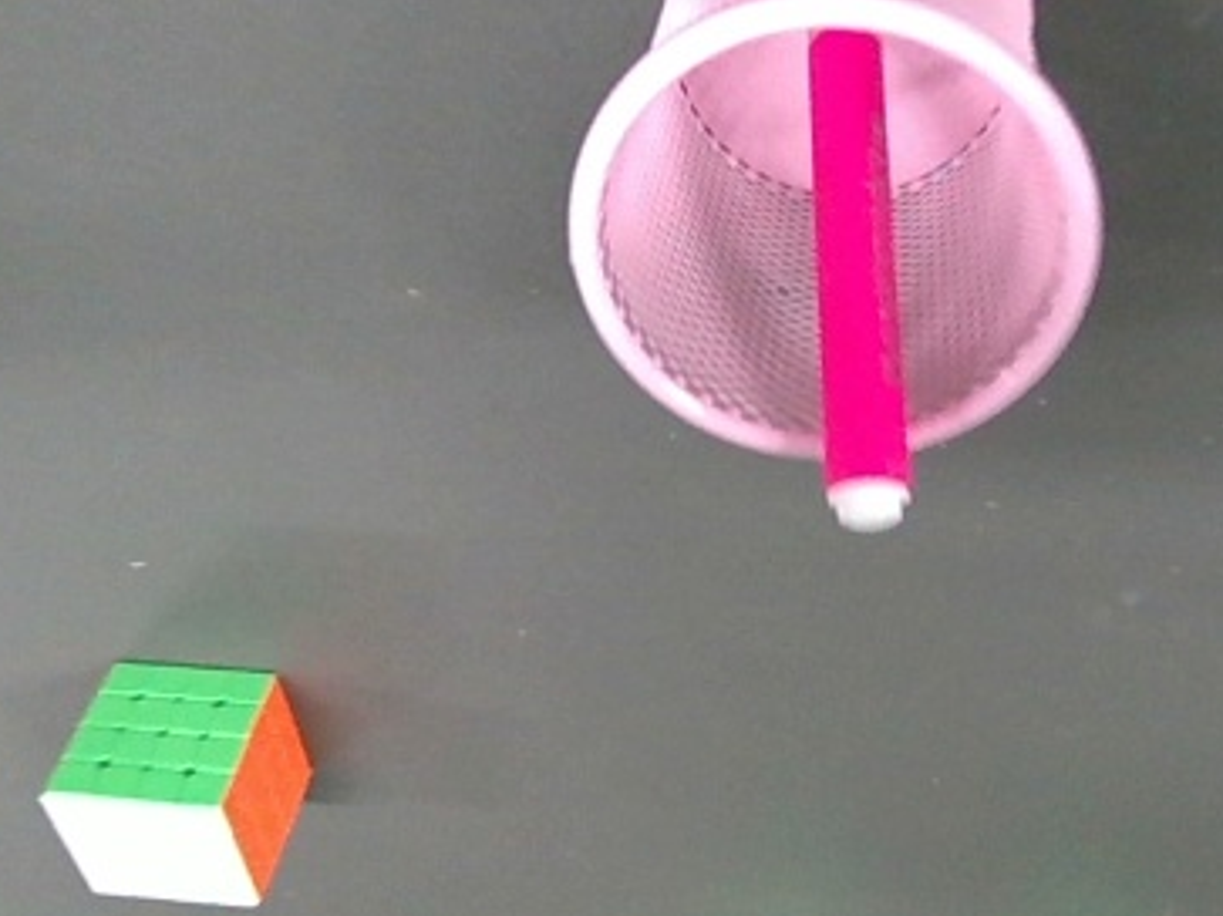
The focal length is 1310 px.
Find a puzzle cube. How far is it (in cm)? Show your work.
Location: (176, 786)
Opposite edges: (54, 771), (306, 794)
Apparent span = sqrt((306 - 54)^2 + (794 - 771)^2) = 253 px
Actual span: about 8.8 cm
Depth = focal length * actual span / apparent span = 1310 * 8.8 / 253 = 45.6 cm
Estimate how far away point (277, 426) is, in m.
0.385
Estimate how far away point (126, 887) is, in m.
0.457
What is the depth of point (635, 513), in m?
0.399
